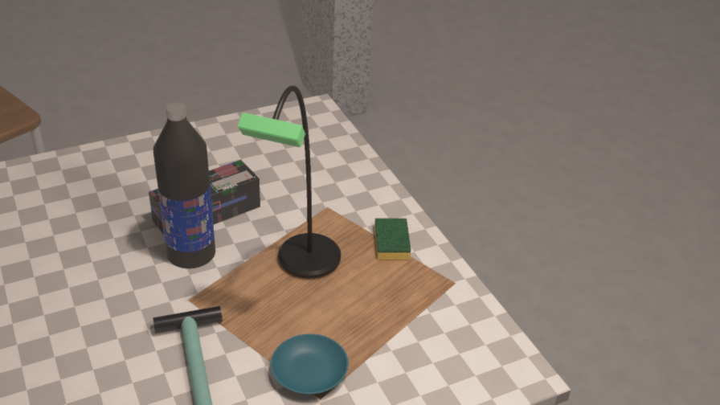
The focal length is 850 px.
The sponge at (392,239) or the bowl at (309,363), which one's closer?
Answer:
bowl
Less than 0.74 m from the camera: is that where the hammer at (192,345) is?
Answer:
no
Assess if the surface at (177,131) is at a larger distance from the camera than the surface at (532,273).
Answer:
no
